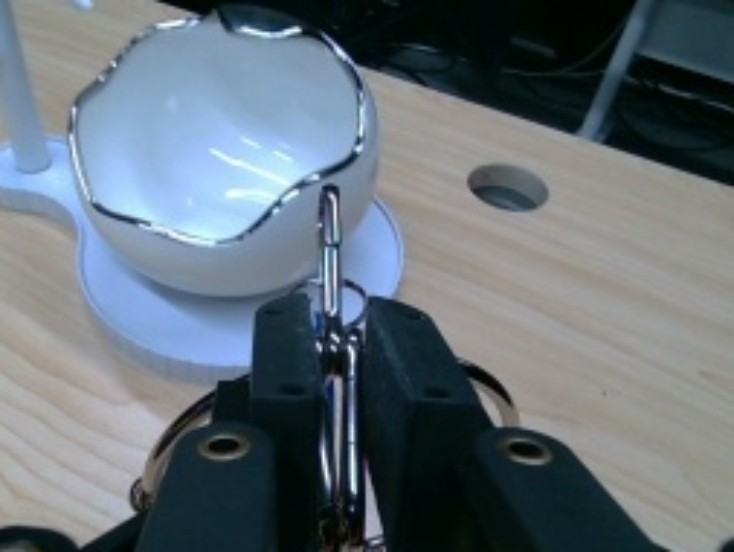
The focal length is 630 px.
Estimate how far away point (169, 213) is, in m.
0.30
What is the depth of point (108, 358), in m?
0.29
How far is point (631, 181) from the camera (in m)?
0.40
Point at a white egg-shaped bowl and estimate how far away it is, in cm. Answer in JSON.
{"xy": [224, 117], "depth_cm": 33.5}
